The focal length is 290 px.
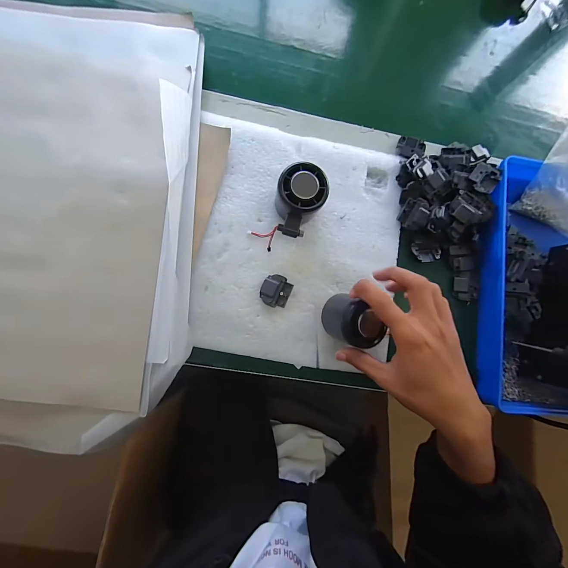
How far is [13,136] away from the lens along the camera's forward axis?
1.035 ft

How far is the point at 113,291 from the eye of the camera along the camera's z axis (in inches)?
12.35

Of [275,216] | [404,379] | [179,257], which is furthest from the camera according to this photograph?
[275,216]

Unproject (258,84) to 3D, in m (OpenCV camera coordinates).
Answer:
(-0.034, -0.265, 0.382)

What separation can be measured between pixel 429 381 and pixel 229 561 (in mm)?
250

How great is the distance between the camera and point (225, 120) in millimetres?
357

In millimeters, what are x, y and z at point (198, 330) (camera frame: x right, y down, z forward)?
(-97, 53, 328)

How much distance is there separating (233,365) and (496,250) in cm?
35.7

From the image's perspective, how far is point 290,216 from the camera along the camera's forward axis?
325 mm

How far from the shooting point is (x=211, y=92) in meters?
0.365

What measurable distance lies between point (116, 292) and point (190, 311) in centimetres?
8.0

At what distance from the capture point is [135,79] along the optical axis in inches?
13.10

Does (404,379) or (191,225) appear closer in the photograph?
(404,379)

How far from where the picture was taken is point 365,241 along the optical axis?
366 mm

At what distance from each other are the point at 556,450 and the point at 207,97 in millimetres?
1275

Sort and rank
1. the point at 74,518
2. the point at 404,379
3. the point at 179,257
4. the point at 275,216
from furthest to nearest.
the point at 74,518
the point at 275,216
the point at 179,257
the point at 404,379

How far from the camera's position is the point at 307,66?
1.281 ft

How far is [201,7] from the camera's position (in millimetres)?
379

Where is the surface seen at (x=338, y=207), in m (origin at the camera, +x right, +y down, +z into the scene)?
(0.069, -0.098, 0.366)

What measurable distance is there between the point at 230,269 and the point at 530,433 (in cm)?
97.2

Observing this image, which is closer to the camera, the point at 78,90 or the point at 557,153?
the point at 78,90

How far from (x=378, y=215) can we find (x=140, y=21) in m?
0.374
